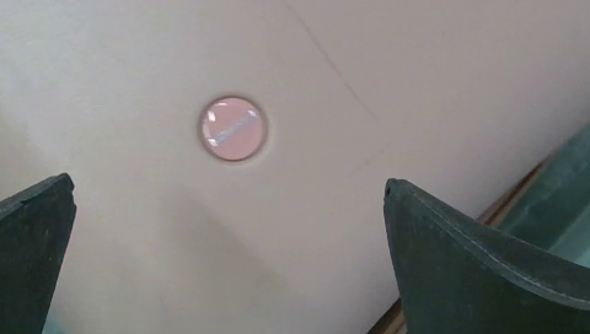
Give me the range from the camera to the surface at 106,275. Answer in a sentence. Looking through the camera, the surface at 106,275 is about 199 mm away.
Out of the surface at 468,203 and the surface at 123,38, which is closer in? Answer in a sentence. Between the surface at 468,203 and the surface at 123,38, the one that comes first in depth is the surface at 123,38.
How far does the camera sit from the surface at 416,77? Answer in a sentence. The distance from the camera to the surface at 416,77 is 229 mm.
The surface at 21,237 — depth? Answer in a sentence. From where the picture was taken, the surface at 21,237 is about 113 mm away.
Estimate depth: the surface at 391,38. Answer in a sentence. The estimated depth of the surface at 391,38 from the camera is 229 mm.
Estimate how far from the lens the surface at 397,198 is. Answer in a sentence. Along the camera's viewing axis, the surface at 397,198 is 139 mm out.
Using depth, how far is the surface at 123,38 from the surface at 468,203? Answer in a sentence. The straight-line distance between the surface at 123,38 and the surface at 468,203 is 162 mm.
